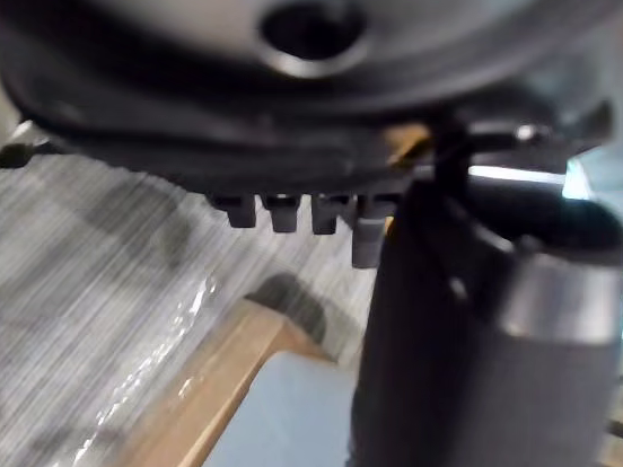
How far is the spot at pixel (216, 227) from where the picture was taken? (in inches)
27.3 inches
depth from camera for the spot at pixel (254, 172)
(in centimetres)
7.0 centimetres
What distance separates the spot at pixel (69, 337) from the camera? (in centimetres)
55.8 centimetres
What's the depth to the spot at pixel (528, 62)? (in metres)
0.045 metres
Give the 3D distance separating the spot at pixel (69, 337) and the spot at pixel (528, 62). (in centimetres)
70.2 centimetres
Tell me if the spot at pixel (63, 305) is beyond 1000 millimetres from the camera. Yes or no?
No
